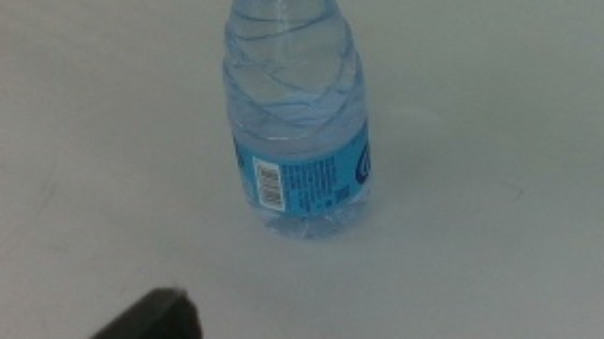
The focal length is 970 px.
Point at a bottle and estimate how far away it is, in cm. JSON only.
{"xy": [290, 65], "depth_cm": 41.7}
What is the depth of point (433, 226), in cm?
49.7
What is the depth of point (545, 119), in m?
0.554
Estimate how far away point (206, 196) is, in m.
0.512
